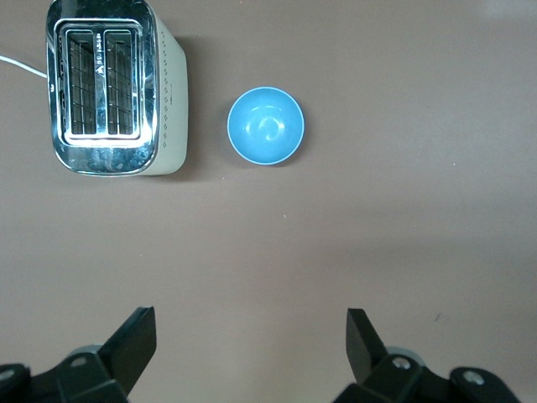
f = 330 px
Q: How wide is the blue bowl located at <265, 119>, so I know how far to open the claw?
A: Roughly 0.137 m
